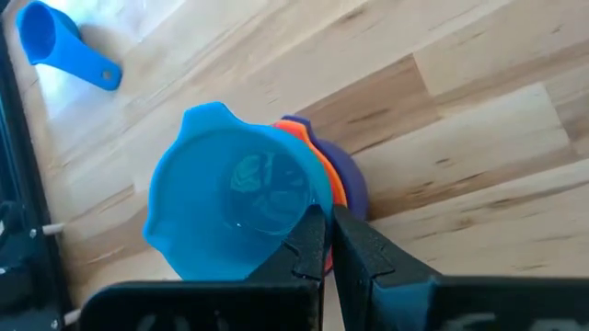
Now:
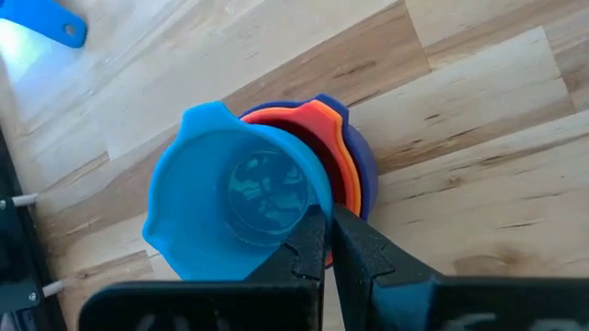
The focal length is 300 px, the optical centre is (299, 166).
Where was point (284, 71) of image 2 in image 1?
[303, 115]
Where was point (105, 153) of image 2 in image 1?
[132, 185]
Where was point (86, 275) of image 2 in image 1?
hidden
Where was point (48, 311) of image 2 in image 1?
out of view
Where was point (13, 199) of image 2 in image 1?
[43, 227]
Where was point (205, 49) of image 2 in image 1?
[230, 93]
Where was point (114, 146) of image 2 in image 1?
[141, 179]
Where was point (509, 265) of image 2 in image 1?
hidden
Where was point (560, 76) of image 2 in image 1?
[562, 126]
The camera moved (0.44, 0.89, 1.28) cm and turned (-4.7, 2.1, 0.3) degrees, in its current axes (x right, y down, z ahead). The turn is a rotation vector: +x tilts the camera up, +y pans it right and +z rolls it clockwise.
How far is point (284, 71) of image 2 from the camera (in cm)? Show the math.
In image 1: (303, 115)
Lens distortion: small
Without the rotation = (303, 115) rotated by (4.7, -2.1, -0.3) degrees = (292, 89)
Parallax in y = 89 - 71 = 18 px
Pixels from centre = 89 - 166 = -77 px
Depth = (focal length * move down - pixels from centre * move ahead) / parallax = (300 * 0.89 - (-77) * 1.28) / 18 = (267 - (-98.56)) / 18 = 365.56 / 18 = 20.3 cm
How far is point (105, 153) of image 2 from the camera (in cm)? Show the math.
In image 1: (132, 185)
Lens distortion: small
Without the rotation = (132, 185) rotated by (4.7, -2.1, -0.3) degrees = (118, 161)
Parallax in x = 118 - 105 = 13 px
Pixels from centre = 118 - 299 = -181 px
Depth = (focal length * move right - pixels from centre * move ahead) / parallax = (300 * 0.44 - (-181) * 1.28) / 13 = (132 - (-231.68)) / 13 = 363.68 / 13 = 28.0 cm
